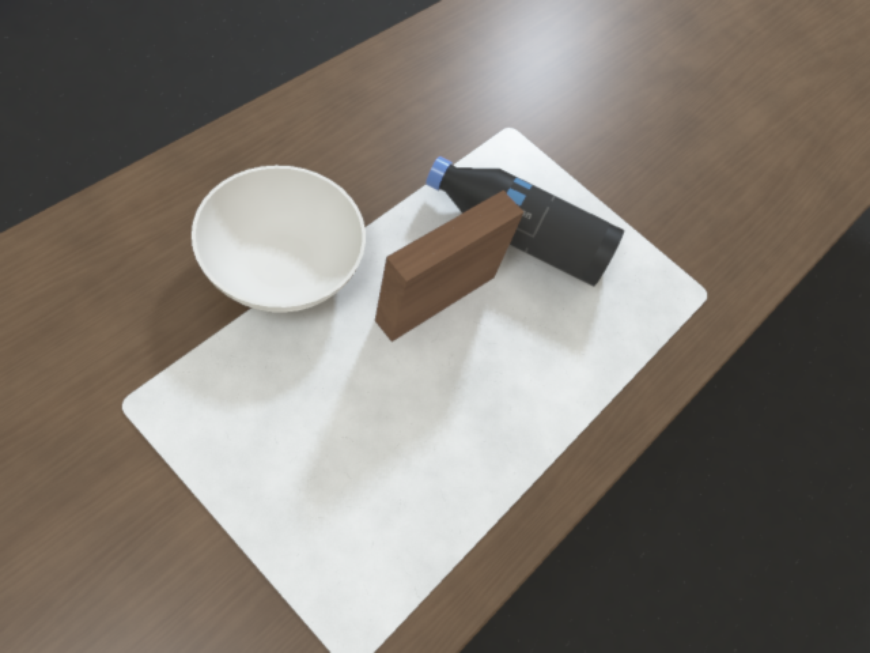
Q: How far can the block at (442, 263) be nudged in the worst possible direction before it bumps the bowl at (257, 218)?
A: 2.8 cm
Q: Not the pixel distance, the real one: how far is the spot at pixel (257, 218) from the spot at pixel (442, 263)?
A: 20.0 cm
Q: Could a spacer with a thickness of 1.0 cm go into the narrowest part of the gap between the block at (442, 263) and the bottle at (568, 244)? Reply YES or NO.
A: YES
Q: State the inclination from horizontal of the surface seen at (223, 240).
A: 43°
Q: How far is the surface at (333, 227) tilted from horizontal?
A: 46°
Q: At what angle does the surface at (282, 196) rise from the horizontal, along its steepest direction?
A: 52°
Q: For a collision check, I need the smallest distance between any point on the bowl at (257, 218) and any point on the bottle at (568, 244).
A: 8.3 cm
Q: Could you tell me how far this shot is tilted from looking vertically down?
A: 29°
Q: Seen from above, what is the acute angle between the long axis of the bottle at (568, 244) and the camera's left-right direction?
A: 26°
